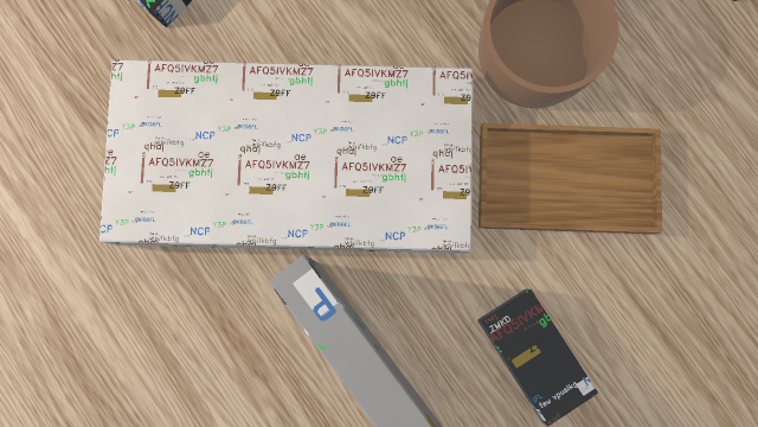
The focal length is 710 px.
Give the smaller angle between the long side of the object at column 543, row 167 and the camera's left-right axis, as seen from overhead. 2°.
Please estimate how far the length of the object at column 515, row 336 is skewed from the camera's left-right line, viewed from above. 58°.
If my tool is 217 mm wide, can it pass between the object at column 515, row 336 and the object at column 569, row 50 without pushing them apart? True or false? False.
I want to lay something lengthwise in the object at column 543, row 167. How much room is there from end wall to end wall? 97 mm.
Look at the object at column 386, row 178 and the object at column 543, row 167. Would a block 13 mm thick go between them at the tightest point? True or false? False.
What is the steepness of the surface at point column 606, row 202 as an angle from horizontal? 0°.
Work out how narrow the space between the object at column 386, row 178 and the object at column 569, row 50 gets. 8 mm.
